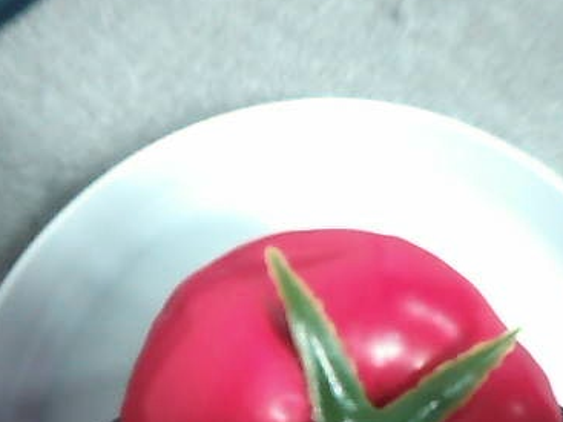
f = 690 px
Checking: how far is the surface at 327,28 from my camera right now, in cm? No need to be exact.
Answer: 23 cm
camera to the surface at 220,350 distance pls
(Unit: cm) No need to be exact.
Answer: 11 cm
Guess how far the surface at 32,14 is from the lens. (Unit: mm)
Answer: 210 mm
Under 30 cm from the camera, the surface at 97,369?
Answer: yes
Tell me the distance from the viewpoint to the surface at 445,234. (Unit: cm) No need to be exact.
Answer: 20 cm
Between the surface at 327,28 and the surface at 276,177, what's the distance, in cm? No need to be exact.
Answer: 6 cm
